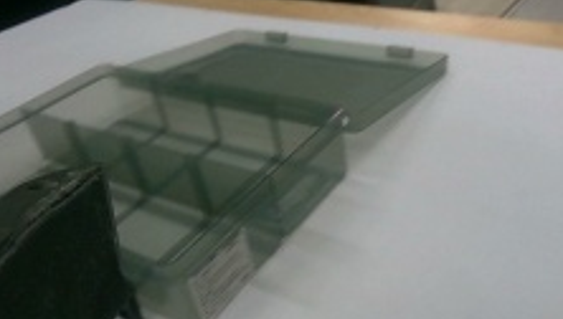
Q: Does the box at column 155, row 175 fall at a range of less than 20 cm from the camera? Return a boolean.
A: False
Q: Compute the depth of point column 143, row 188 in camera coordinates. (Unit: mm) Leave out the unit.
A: 325
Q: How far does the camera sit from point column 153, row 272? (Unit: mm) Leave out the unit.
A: 219
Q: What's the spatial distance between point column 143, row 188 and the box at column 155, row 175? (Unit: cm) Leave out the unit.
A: 2.0
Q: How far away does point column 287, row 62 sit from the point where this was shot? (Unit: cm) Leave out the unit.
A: 45.1
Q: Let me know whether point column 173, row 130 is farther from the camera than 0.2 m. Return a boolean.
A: True
